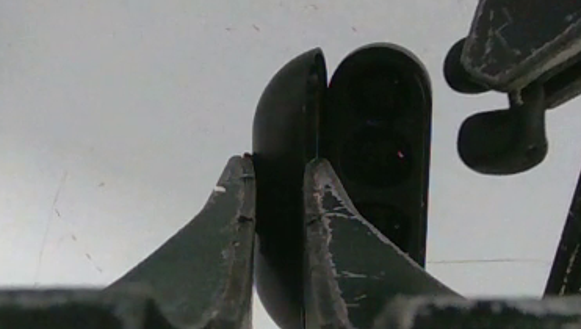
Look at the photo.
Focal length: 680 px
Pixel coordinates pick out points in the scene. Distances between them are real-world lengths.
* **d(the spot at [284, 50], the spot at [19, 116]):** 0.181 m
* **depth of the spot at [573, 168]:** 0.414 m
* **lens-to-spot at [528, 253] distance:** 0.418 m
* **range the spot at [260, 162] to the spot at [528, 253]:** 0.323 m
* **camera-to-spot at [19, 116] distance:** 0.446 m
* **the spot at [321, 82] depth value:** 0.143 m
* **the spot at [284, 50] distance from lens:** 0.427 m
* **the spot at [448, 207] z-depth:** 0.422 m
